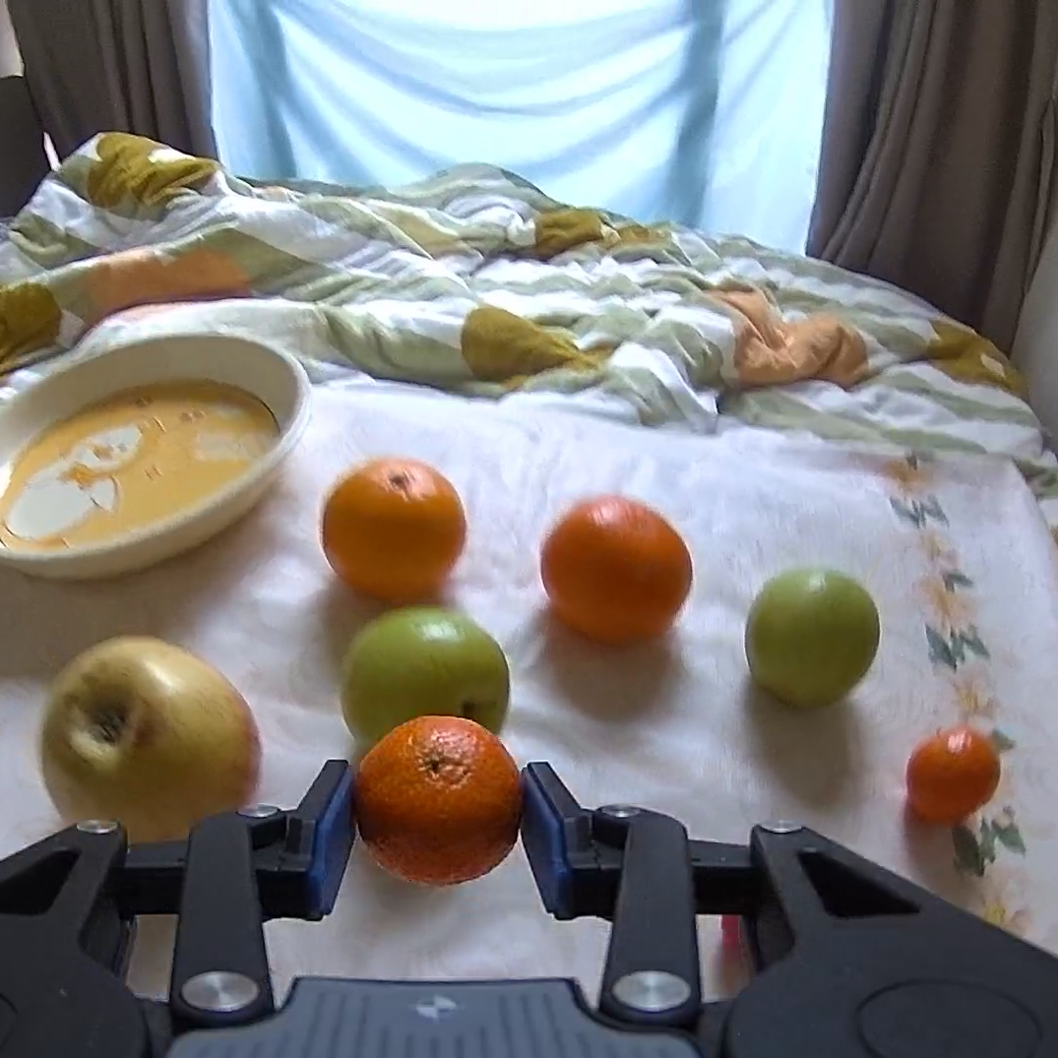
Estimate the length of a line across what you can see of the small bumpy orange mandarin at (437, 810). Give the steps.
Real size ≈ 3.1 cm
Opposite edges: (437, 716), (437, 885)
Size in the image = 885 - 716 = 169 px
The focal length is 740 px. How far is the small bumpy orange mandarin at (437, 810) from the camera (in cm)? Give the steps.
Depth = focal length * real size / size in the image = 740 * 3.1 / 169 = 13.6 cm
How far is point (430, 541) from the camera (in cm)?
27.2
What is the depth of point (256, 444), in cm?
36.0
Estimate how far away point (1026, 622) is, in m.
0.265
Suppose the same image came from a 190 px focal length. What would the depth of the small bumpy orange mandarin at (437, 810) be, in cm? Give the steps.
Depth = focal length * real size / size in the image = 190 * 3.1 / 169 = 3.5 cm
